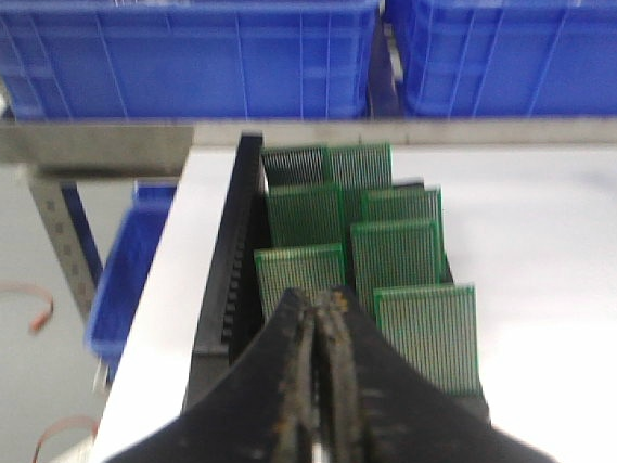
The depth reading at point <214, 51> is 55.3 cm.
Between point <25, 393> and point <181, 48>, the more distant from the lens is point <25, 393>.
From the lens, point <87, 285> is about 99.0 cm away.
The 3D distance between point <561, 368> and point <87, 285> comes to 83.5 cm.
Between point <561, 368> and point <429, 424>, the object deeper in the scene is point <561, 368>.
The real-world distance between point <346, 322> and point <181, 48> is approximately 51.2 cm.
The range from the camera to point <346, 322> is 10.3 cm.
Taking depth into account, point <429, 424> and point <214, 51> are 54.2 cm apart.
